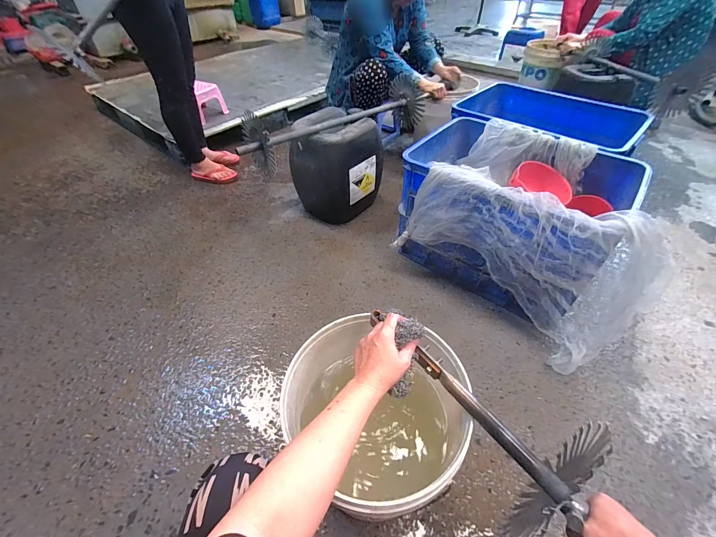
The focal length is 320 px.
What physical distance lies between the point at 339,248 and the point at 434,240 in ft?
1.341

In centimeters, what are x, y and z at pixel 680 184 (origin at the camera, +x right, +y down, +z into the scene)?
(159.1, -41.7, 158.2)

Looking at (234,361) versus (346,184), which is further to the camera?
(346,184)

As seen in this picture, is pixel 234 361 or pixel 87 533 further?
pixel 234 361

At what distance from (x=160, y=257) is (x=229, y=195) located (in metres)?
0.491

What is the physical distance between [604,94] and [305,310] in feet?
6.011

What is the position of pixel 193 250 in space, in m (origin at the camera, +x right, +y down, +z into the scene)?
(-0.675, -0.073, 1.317)

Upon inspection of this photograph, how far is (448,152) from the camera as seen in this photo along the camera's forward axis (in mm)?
1240

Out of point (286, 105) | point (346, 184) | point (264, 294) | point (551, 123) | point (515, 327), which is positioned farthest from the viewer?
point (286, 105)

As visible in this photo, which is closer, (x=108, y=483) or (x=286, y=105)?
(x=108, y=483)

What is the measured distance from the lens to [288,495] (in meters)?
0.324

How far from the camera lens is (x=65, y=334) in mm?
1042

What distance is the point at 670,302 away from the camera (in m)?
1.057

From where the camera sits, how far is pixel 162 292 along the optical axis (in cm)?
115.5

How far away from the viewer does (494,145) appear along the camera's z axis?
1106mm

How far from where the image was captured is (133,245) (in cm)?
137.9

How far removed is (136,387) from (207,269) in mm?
469

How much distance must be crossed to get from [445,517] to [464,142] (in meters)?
1.220

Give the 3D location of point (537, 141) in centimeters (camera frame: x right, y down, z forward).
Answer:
(59.9, -42.4, 107.1)

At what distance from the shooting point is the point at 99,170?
1902mm

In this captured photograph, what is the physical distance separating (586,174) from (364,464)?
1.087 meters

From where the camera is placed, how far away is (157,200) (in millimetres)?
1645

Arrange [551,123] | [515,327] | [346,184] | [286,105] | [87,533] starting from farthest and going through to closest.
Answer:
[286,105] → [551,123] → [346,184] → [515,327] → [87,533]
